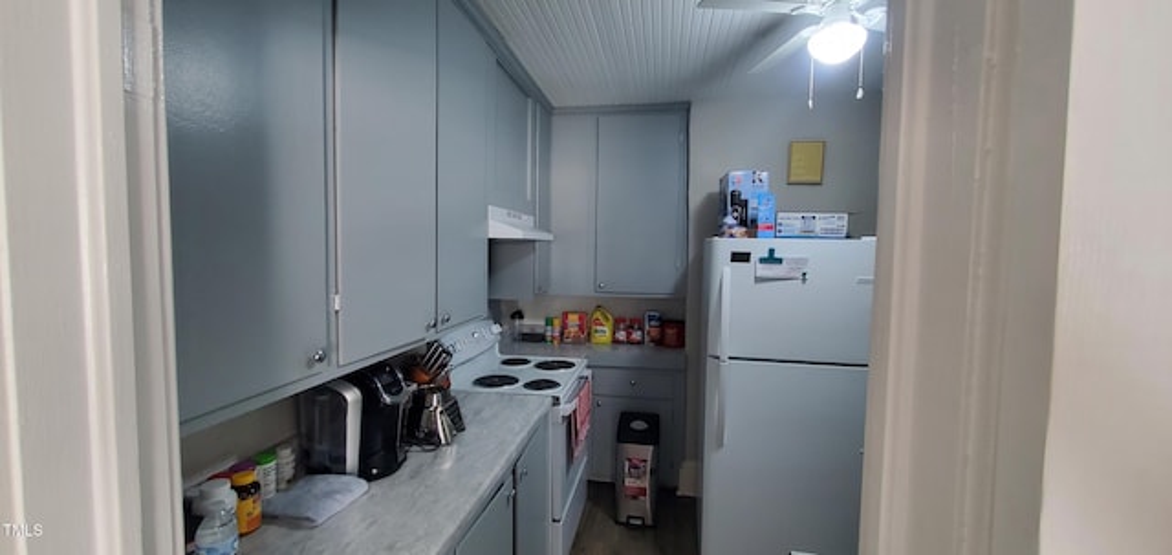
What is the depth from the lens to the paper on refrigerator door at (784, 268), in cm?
197.9
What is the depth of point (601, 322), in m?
3.012
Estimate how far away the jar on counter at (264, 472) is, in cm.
113.9
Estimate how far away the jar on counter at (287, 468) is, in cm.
120.2
